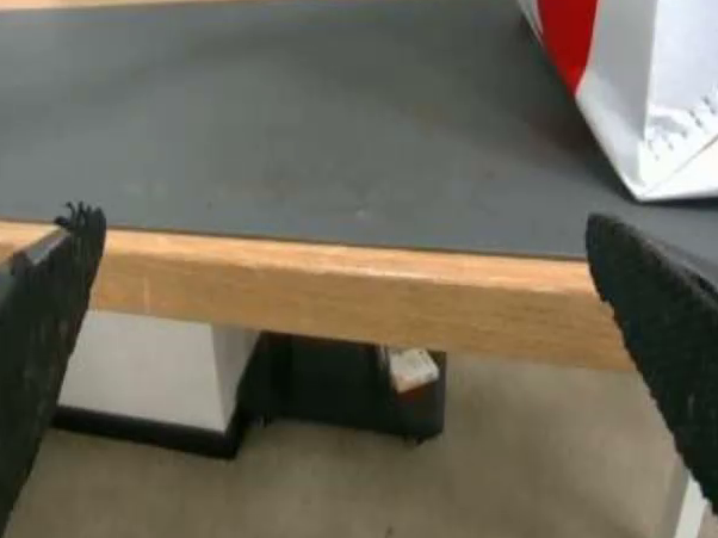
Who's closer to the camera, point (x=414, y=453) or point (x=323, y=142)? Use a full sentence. Between point (x=414, y=453) and point (x=323, y=142), the one closer to the camera is point (x=323, y=142).
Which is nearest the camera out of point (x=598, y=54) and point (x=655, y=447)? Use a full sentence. In the comparison between point (x=598, y=54) and point (x=655, y=447), the closer to the camera is point (x=598, y=54).
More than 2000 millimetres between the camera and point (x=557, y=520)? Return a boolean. False
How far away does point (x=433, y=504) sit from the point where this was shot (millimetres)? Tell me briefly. The camera is separated from point (x=433, y=504) by 1148 millimetres.
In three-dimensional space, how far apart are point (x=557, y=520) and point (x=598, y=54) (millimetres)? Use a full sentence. The actual distance between point (x=557, y=520) and point (x=598, y=54) is close to 991 millimetres.
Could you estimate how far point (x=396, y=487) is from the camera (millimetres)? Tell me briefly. The distance between the lens and point (x=396, y=487) is 1176 millimetres.
